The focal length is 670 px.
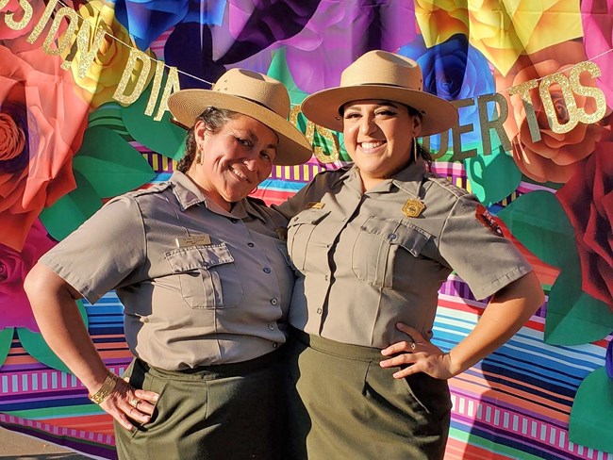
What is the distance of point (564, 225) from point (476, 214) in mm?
719

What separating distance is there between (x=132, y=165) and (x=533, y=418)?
204cm

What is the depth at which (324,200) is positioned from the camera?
2.18 metres

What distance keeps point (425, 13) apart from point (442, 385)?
143cm

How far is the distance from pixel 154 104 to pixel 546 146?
66.6 inches

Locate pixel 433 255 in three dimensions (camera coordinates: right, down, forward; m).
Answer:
(0.37, 0.07, 1.93)

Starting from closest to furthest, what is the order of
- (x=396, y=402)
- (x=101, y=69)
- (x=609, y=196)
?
(x=396, y=402) → (x=609, y=196) → (x=101, y=69)

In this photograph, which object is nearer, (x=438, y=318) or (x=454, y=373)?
(x=454, y=373)

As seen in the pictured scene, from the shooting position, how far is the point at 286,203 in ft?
7.93

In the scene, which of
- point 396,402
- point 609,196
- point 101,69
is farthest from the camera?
point 101,69

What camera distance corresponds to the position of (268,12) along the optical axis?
286 centimetres

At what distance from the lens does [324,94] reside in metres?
2.13

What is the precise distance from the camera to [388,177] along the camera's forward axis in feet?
6.91

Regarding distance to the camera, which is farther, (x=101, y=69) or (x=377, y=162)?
(x=101, y=69)

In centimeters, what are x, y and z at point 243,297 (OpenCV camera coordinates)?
(-18, 20, 197)

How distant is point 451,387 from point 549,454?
0.44 m

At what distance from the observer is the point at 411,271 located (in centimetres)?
195

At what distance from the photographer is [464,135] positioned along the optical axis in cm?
262

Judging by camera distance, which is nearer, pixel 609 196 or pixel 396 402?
pixel 396 402

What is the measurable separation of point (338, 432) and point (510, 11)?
5.33ft

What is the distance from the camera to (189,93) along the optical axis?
219cm

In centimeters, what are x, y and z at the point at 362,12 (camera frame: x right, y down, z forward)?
(23, -88, 271)

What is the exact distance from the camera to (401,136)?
6.72ft
